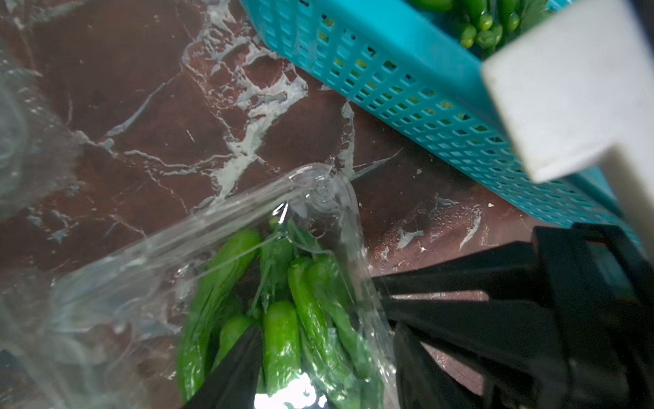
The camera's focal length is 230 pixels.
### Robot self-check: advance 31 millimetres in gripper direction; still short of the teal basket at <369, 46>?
yes

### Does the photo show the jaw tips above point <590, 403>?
yes

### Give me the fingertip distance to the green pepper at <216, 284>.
around 74 millimetres

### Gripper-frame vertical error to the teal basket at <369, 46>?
up by 101 millimetres

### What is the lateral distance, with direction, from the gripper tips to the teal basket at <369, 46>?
right by 19 millimetres

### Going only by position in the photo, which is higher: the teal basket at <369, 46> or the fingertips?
the teal basket at <369, 46>

